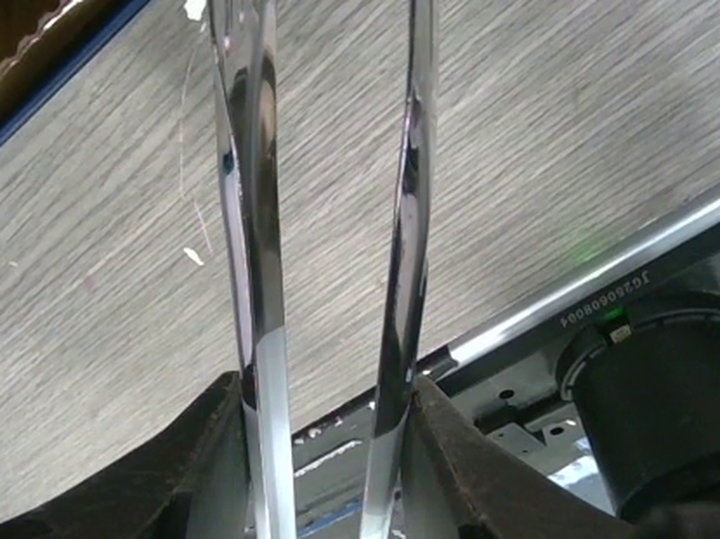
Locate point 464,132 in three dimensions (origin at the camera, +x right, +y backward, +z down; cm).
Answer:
(2.9, -21.0, -3.8)

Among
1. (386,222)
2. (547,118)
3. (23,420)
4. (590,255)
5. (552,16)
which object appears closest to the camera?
(552,16)

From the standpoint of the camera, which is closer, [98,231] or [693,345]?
[98,231]

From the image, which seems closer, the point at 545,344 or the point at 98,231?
the point at 98,231

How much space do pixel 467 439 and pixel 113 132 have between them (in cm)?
13.4

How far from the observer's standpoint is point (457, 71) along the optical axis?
196mm

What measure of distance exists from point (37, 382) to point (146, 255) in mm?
77

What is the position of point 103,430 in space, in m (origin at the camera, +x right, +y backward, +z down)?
(-0.102, -0.291, 0.064)

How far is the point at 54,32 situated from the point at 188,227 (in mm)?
104

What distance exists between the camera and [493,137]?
21.3 cm

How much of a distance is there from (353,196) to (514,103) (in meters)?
0.052

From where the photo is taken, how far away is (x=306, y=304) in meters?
0.253

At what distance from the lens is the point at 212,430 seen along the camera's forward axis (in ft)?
0.362

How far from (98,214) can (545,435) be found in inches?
7.89

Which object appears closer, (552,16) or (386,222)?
(552,16)

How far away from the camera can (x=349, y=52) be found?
7.43 inches

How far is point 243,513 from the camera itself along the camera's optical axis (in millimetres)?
133

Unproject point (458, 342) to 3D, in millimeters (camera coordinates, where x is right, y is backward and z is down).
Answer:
(36, -278, 27)

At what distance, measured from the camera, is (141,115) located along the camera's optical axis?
19.4 centimetres

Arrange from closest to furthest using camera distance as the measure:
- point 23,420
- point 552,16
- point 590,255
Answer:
point 552,16
point 590,255
point 23,420

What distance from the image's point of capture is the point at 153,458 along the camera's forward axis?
0.098 meters

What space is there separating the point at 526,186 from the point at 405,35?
6.5 centimetres

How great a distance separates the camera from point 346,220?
0.749 ft
